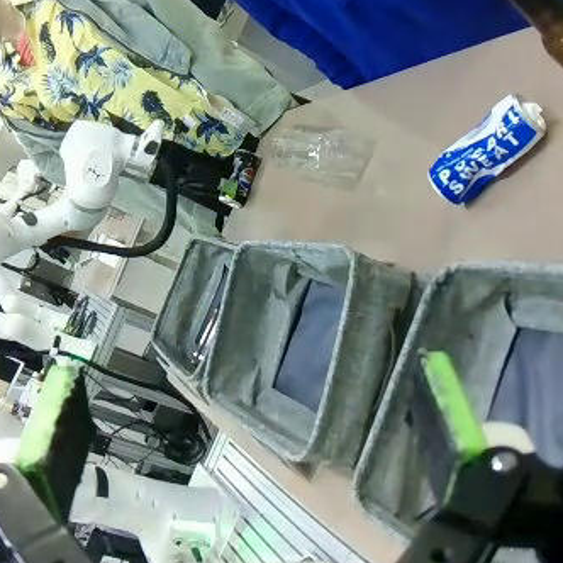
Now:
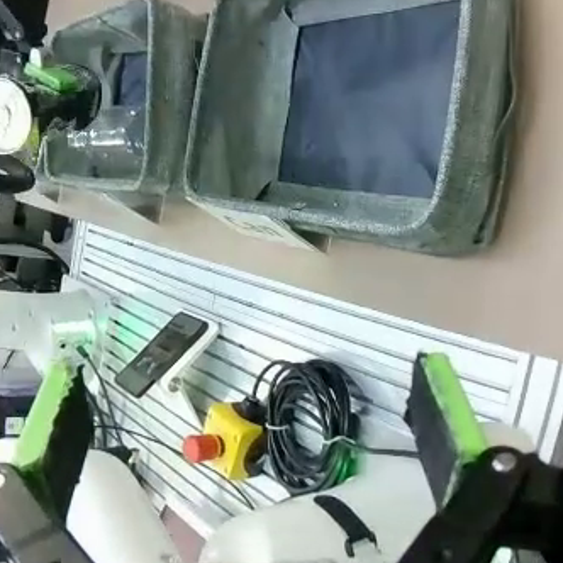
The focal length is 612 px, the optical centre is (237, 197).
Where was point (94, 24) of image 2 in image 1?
[286, 254]
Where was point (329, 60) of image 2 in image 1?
[544, 376]
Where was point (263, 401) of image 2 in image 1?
out of view
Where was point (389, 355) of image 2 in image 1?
out of view
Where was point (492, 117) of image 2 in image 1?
out of view
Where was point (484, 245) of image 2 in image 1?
out of view
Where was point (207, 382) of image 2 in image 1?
out of view
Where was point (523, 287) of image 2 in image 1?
out of view
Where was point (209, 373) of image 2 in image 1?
out of view
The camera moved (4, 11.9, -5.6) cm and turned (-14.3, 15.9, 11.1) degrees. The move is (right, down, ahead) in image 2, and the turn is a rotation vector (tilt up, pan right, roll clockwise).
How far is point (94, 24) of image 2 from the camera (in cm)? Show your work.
Match in image 1: (286, 254)
Lens distortion: too large to triangulate
Depth by eye ≈ 76.7 cm
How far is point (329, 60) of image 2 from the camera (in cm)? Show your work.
Match in image 1: (544, 376)
Lens distortion: too large to triangulate
Depth by eye ≈ 56.0 cm
